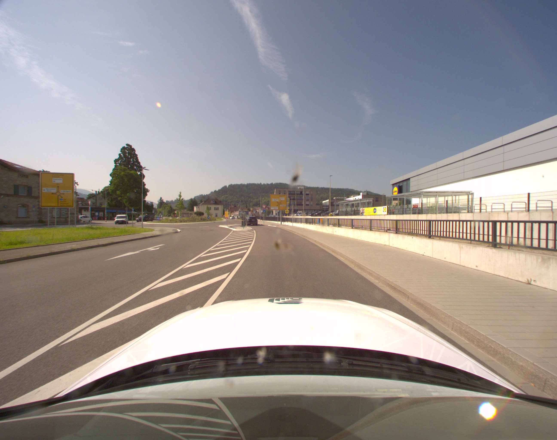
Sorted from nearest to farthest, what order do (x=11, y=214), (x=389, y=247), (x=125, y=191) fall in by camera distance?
(x=389, y=247) < (x=11, y=214) < (x=125, y=191)

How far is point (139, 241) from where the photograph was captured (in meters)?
15.0

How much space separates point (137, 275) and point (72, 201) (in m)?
24.6

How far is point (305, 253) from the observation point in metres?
9.16

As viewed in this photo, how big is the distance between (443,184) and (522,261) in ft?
87.0

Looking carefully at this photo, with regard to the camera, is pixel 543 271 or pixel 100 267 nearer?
pixel 543 271

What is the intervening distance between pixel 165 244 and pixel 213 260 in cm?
748

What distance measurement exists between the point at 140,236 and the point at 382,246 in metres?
18.2

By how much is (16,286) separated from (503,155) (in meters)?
29.8

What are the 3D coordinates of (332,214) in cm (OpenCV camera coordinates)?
(1037, -92, 4278)

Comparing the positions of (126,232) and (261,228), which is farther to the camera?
(261,228)

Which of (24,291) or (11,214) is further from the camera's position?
(11,214)

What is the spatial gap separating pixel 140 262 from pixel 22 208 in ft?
155

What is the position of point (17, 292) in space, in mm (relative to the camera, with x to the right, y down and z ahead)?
(-5821, 1588, 4576)

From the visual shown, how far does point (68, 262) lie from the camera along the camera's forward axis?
7.61 metres

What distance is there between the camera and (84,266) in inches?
278

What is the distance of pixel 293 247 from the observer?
11.0m

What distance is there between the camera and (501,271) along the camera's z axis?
5053 millimetres

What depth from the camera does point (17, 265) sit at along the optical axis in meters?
7.26

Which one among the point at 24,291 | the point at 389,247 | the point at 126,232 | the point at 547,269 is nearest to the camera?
the point at 547,269

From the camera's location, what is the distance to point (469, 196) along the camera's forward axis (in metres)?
21.6

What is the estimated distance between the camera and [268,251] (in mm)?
9816

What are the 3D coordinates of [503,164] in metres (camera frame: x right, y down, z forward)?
(19.39, -4.69, 18.24)
